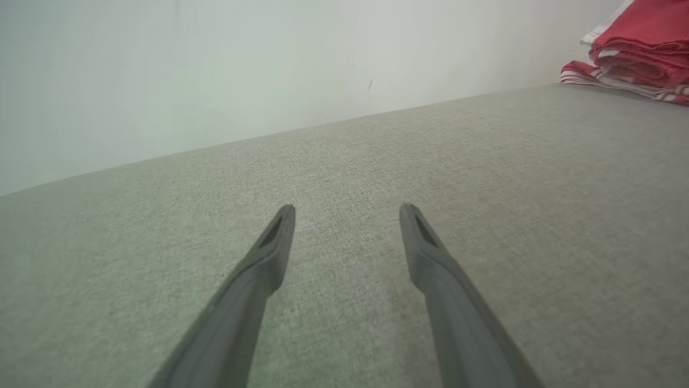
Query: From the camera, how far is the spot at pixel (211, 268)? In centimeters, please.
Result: 12.2 cm from the camera.
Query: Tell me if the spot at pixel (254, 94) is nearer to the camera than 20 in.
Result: yes
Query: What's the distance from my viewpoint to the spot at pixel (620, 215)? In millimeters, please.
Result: Maybe 131 mm.
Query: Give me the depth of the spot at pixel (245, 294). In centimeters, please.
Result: Roughly 6.7 cm.
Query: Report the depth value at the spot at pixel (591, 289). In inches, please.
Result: 4.0 in or so.
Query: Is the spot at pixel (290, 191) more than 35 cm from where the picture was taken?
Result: no
